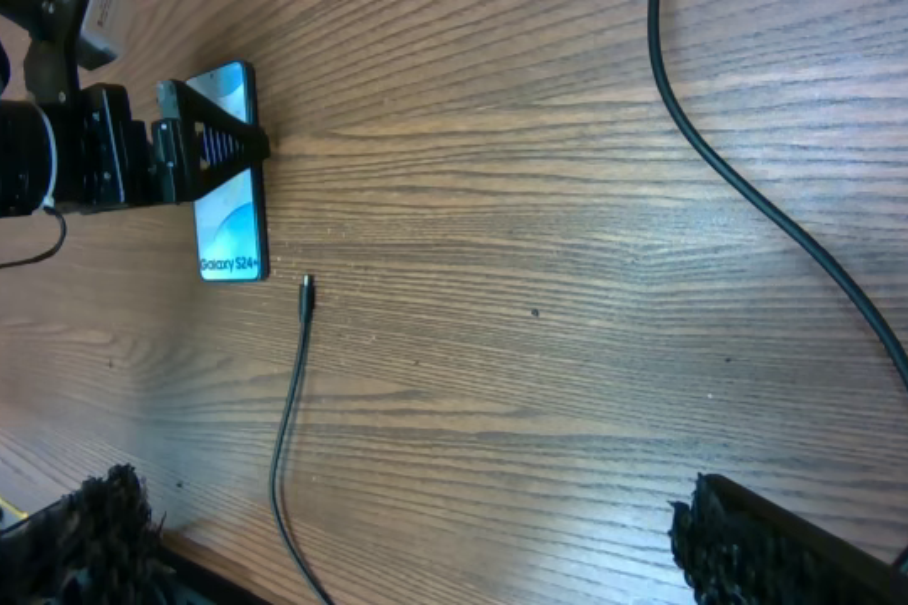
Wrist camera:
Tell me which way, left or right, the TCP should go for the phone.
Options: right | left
left
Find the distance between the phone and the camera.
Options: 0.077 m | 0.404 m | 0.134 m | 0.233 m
0.404 m
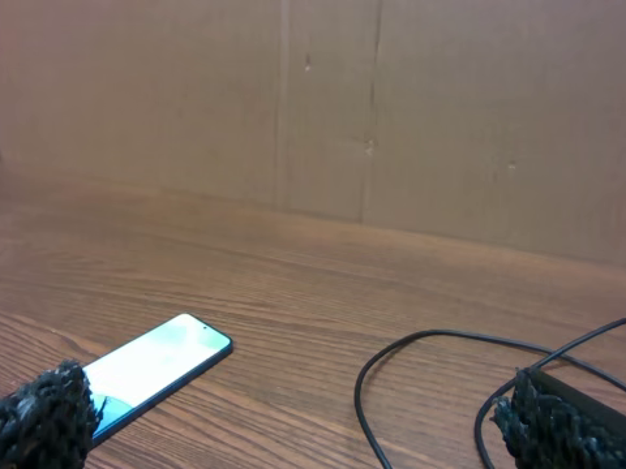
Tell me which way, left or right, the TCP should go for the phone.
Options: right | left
left
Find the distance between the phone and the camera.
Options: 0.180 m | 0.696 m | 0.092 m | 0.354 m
0.354 m
